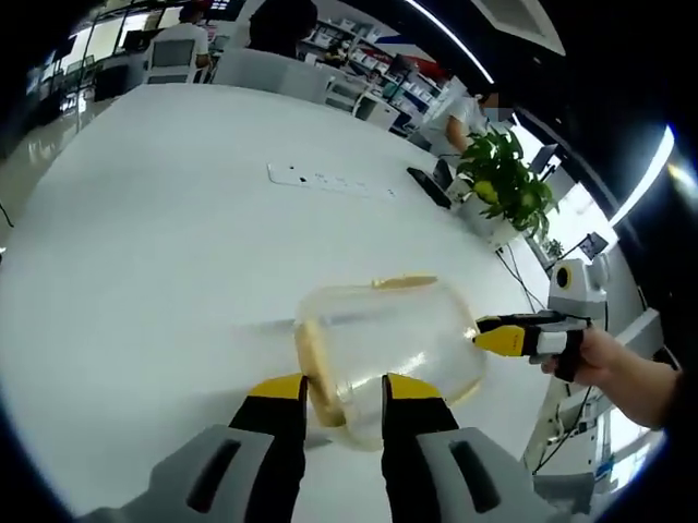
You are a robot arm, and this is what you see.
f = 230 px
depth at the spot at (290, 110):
54.0 centimeters.
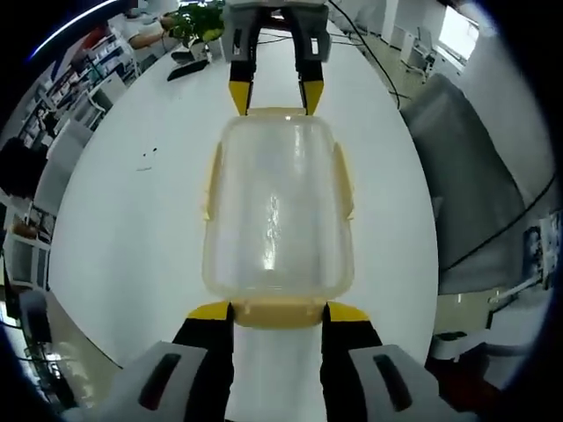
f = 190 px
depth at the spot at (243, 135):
17.2 centimeters.
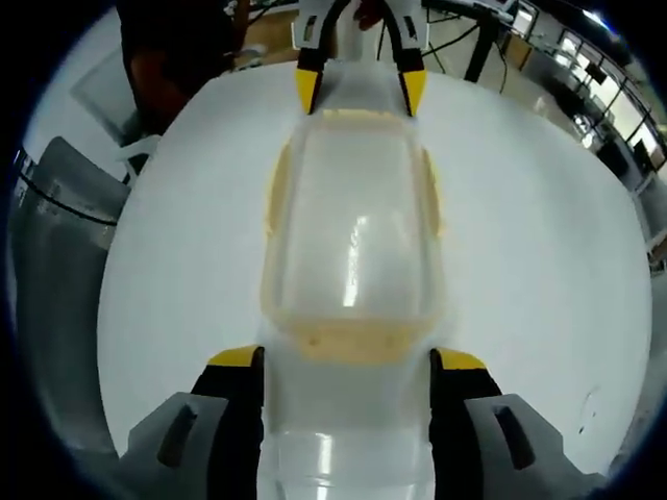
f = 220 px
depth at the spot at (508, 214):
14.8 centimeters.
